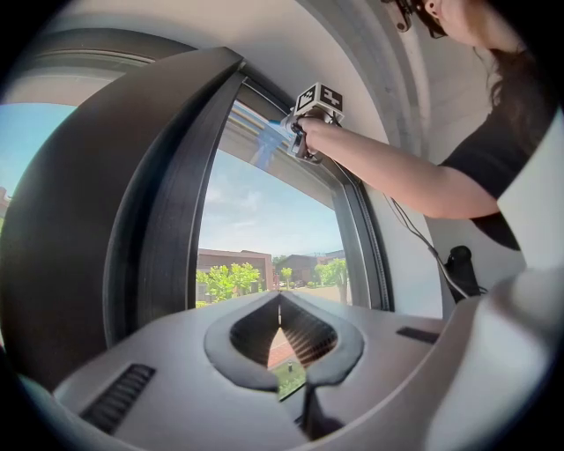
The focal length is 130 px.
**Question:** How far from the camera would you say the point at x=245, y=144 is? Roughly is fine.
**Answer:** 427 mm

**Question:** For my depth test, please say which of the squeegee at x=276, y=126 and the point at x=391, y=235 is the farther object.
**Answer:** the point at x=391, y=235

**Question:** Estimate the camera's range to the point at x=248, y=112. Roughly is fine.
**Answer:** 368 mm

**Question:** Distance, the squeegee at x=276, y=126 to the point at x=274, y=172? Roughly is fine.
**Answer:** 170 mm

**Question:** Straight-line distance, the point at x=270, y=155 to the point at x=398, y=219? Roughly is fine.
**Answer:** 716 mm

